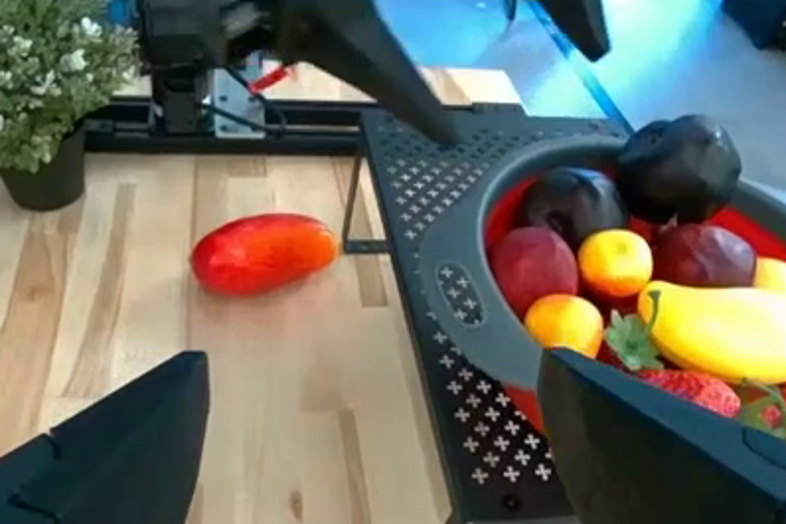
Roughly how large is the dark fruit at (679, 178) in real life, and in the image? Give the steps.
Actual size ≈ 5.0 cm
Edge pixels: (679, 119), (679, 220)
Apparent size = 220 - 119 = 101 px
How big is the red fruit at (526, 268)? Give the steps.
Actual size ≈ 3.4 cm
Edge pixels: (496, 282), (569, 250)
Apparent size = sqrt((569 - 496)^2 + (282 - 250)^2) = 80 px
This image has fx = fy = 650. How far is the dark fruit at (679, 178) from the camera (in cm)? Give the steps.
Distance from the camera = focal length * actual size / apparent size = 650 * 5.0 / 101 = 32.2 cm
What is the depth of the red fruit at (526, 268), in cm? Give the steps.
Distance from the camera = focal length * actual size / apparent size = 650 * 3.4 / 80 = 27.6 cm
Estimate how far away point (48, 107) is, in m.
0.47
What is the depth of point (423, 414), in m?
0.47
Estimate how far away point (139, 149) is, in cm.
64.1
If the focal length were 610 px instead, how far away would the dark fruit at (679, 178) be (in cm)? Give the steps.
Distance from the camera = focal length * actual size / apparent size = 610 * 5.0 / 101 = 30.2 cm
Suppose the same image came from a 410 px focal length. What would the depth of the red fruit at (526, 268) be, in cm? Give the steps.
Distance from the camera = focal length * actual size / apparent size = 410 * 3.4 / 80 = 17.4 cm
